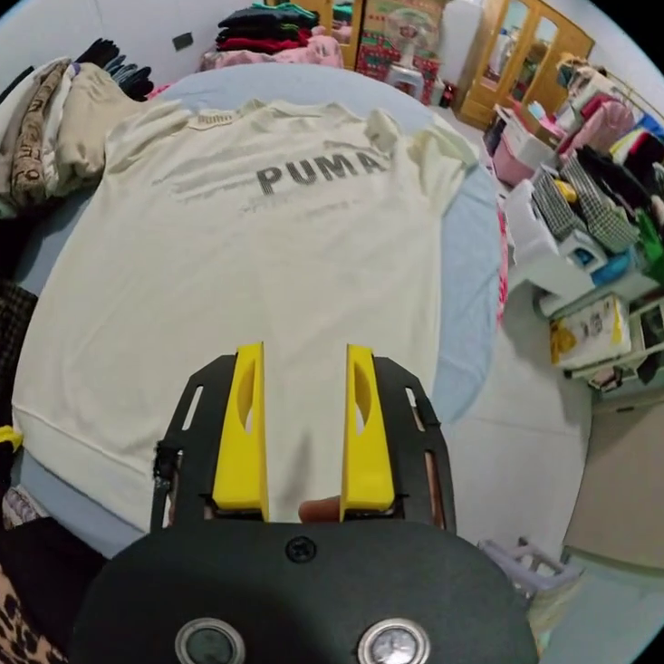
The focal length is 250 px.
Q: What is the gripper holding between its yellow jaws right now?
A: No object; the jaws are open.
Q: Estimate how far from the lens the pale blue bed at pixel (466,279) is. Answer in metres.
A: 0.340
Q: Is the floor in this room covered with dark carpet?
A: No, it's pale and smooth.
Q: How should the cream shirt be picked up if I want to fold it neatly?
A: Pinch the fabric gently at an edge and fold it over slowly, smoothing out wrinkles as you go.
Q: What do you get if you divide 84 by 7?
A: Dividing 84 by 7 gives 12.
